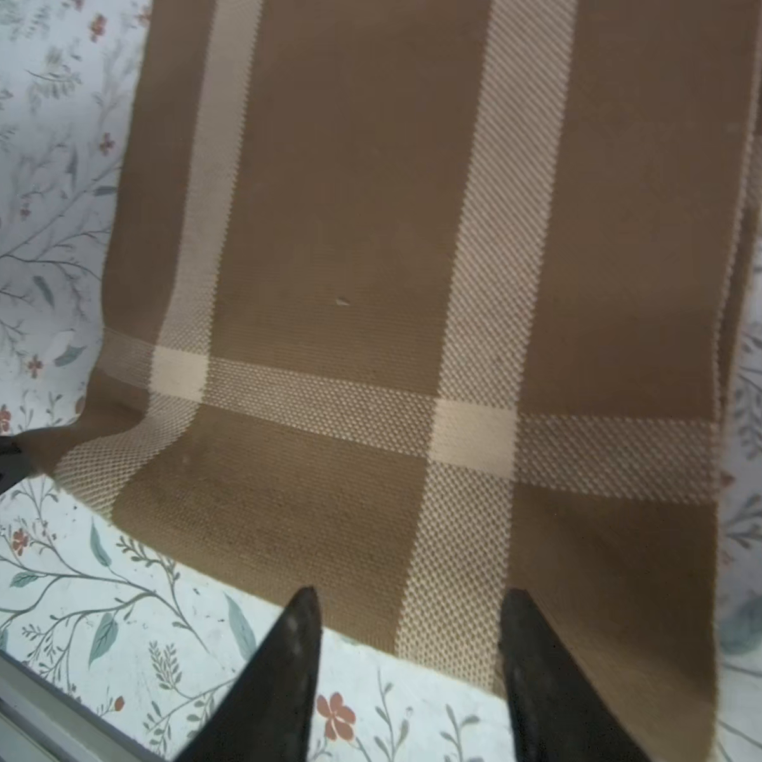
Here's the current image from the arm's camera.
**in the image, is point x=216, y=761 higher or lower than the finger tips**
Lower

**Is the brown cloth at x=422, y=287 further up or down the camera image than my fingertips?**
Up

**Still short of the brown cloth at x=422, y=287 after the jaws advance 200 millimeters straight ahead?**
No

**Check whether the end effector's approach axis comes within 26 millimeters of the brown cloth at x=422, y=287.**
No

